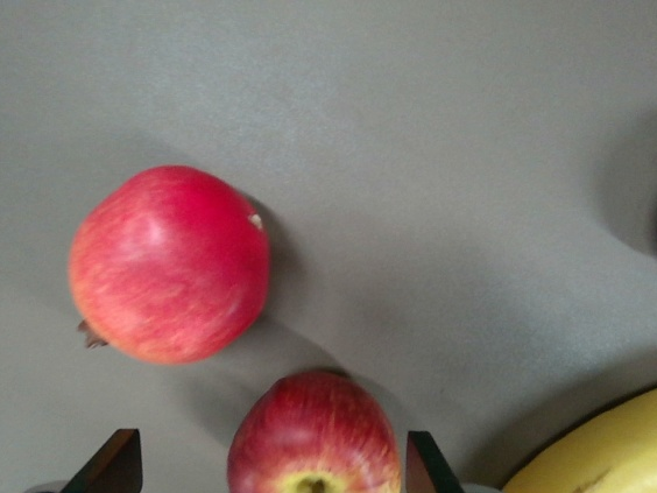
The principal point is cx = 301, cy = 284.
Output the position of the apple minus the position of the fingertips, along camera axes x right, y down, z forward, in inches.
(0.6, 0.5, 0.3)
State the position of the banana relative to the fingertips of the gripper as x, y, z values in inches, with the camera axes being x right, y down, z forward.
(5.4, 0.7, 1.1)
